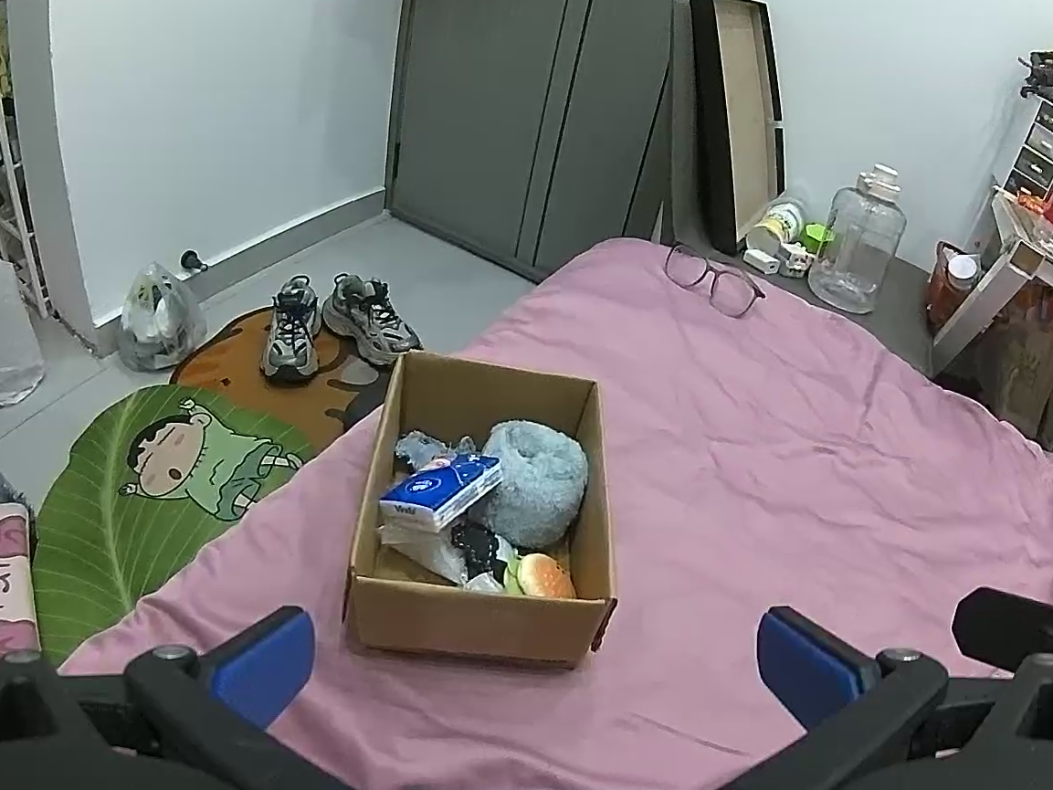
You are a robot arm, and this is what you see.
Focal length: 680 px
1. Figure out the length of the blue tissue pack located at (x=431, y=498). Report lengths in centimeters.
8.4 cm.
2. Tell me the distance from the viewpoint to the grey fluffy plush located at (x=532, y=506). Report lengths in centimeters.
46.6 cm.
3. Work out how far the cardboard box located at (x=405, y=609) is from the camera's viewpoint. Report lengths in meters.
0.385 m.
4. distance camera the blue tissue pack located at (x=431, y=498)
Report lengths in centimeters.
42.4 cm.
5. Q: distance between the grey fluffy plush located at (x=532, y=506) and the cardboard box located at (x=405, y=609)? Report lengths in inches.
4.8 in.
